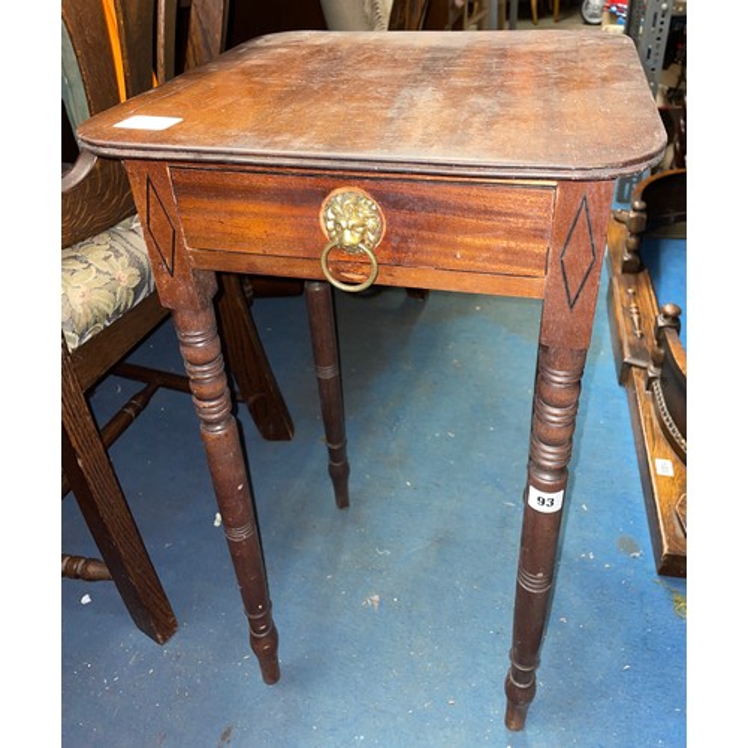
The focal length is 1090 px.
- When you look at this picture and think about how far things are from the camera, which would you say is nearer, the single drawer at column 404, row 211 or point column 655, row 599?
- The single drawer at column 404, row 211 is in front.
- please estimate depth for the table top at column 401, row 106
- Somewhere near 103.3 cm.
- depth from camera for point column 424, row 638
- It's 144.1 cm away.
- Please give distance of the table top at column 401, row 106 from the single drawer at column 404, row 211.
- About 12.0 cm apart.
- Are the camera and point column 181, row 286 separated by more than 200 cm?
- No
